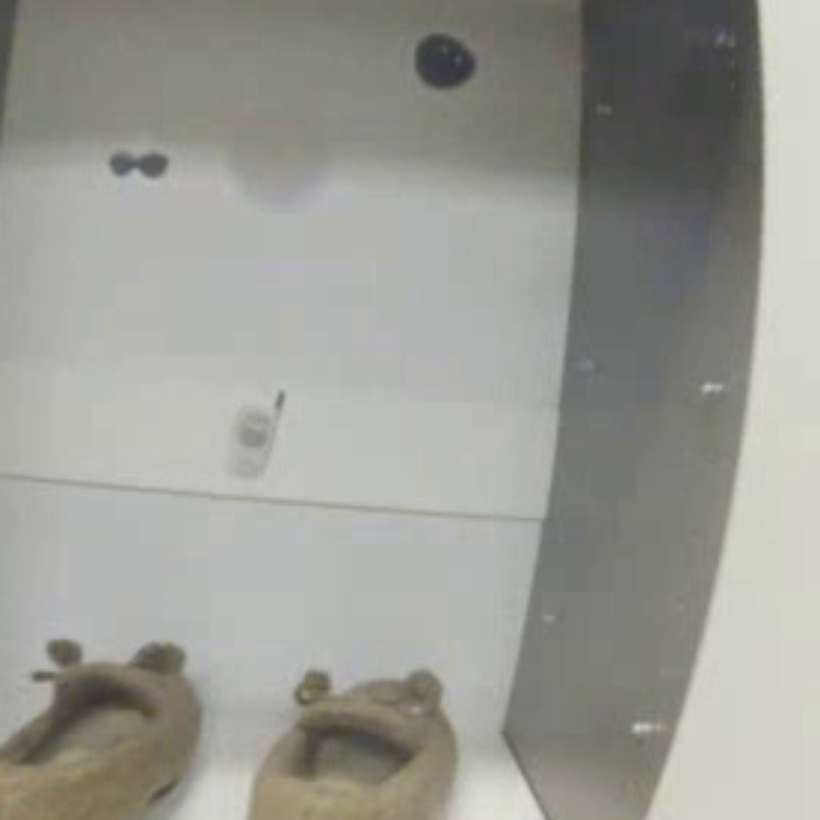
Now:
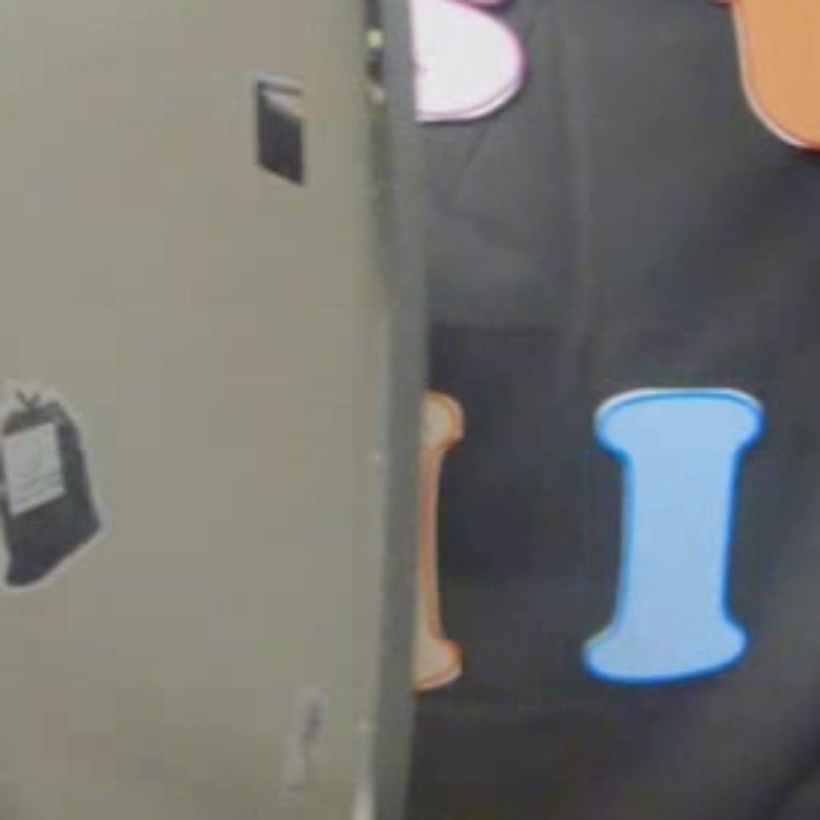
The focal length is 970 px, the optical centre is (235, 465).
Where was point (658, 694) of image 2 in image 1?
out of view
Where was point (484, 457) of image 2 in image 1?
hidden
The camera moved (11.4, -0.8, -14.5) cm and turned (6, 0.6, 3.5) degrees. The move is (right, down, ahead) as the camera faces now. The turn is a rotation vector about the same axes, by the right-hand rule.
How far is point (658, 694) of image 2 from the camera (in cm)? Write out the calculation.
In image 1: out of view, so can't triangulate
Depth ≈ 79.0 cm
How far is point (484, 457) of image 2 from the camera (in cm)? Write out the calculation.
In image 1: hidden, so can't triangulate
Depth ≈ 79.2 cm
